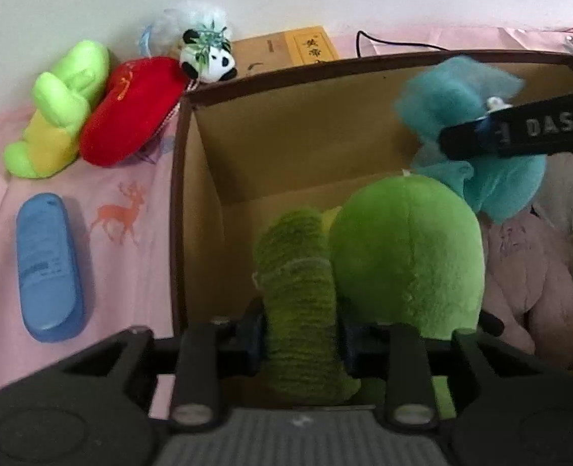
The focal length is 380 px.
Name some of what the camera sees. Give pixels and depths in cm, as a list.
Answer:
- red cushion (131, 114): 33.0 cm
- blue case (48, 266): 25.5 cm
- lime-and-yellow plush (60, 104): 30.0 cm
- pouf (454, 94): 18.0 cm
- brown cardboard box (182, 180): 17.7 cm
- green plush toy (403, 261): 14.5 cm

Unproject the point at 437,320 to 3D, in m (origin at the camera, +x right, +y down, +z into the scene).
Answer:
(0.060, 0.036, 0.139)

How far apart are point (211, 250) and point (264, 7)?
35.1cm

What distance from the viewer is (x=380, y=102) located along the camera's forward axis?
0.240m

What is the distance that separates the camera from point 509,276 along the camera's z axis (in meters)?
0.195

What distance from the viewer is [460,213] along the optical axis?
15.8cm

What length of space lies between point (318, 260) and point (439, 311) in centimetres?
6.0

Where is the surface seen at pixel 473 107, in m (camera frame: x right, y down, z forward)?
(0.100, -0.066, 0.176)

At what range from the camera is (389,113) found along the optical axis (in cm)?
24.8

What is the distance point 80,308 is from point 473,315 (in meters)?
0.262

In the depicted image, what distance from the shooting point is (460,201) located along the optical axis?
0.164 metres

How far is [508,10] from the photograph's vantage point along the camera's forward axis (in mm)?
430

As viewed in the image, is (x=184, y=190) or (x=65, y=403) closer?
(x=65, y=403)

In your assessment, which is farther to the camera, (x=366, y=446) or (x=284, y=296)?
(x=284, y=296)

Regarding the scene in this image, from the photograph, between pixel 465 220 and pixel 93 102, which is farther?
pixel 93 102

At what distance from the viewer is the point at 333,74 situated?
0.711ft

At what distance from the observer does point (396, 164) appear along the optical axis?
0.290m

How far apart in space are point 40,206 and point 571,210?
0.435m
